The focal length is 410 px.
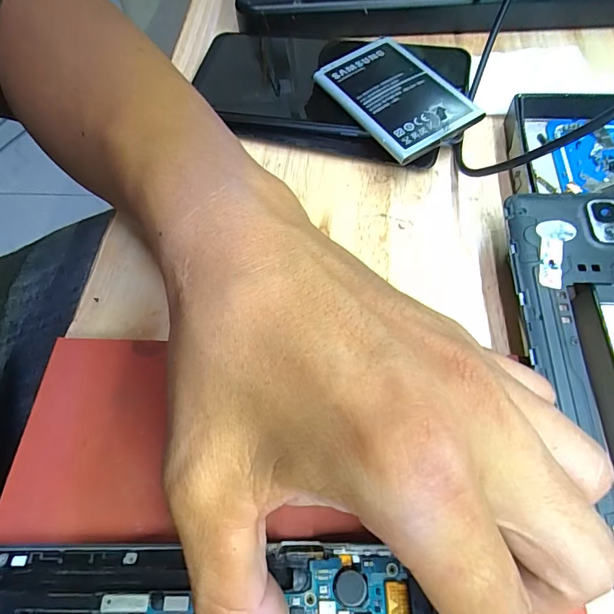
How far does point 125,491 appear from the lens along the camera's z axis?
0.145 metres

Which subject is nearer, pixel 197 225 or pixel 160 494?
pixel 197 225

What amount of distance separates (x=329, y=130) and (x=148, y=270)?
4.66 inches

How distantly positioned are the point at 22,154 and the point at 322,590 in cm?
162.7

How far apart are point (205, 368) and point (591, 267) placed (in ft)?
0.497

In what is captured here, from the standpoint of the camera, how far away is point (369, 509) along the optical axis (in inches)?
3.07

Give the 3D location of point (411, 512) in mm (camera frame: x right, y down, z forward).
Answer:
(19, 37, 75)

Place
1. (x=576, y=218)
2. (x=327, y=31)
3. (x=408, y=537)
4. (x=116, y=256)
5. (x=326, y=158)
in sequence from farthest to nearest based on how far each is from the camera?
(x=327, y=31)
(x=326, y=158)
(x=116, y=256)
(x=576, y=218)
(x=408, y=537)

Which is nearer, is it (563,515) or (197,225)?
(563,515)

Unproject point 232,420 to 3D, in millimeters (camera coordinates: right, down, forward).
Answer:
(-17, 26, 95)

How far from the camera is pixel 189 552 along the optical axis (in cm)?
10.0

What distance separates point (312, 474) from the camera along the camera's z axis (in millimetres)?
84

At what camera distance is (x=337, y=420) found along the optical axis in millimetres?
82

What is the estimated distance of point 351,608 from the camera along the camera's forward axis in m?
0.121

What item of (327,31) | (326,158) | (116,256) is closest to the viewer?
(116,256)

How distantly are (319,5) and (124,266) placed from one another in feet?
0.670

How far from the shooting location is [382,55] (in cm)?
22.7

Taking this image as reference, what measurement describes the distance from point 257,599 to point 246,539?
1.7 cm

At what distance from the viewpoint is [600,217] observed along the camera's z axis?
0.546ft

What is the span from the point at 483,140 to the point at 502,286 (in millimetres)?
97

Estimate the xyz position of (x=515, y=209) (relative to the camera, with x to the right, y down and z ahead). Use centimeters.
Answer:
(8.9, -4.2, 17.5)

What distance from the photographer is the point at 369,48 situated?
9.15 inches

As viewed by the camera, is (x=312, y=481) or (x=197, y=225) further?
(x=197, y=225)
